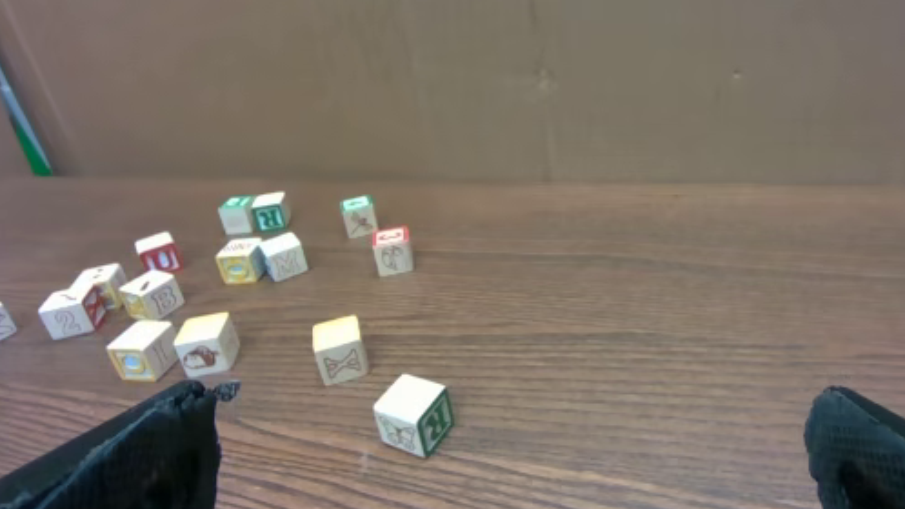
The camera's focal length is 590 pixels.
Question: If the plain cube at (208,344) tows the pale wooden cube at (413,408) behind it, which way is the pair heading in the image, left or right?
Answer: left

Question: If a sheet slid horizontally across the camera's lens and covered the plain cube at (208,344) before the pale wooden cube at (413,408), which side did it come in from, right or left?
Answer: left

